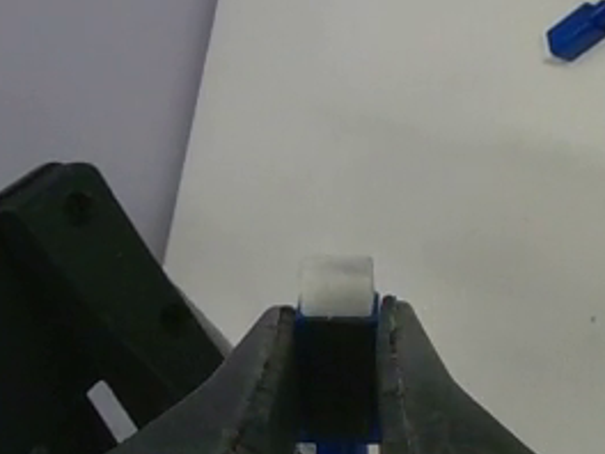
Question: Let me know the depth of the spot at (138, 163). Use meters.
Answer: 0.786 m.

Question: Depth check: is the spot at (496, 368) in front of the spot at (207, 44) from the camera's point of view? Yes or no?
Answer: Yes.

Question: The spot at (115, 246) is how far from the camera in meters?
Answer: 0.206 m.

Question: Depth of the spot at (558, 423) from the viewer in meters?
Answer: 0.345 m.

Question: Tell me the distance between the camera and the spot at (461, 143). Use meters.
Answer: 0.424 m.

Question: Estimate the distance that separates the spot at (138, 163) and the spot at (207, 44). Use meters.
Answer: 0.118 m.

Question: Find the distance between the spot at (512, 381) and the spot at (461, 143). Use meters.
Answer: 0.117 m.

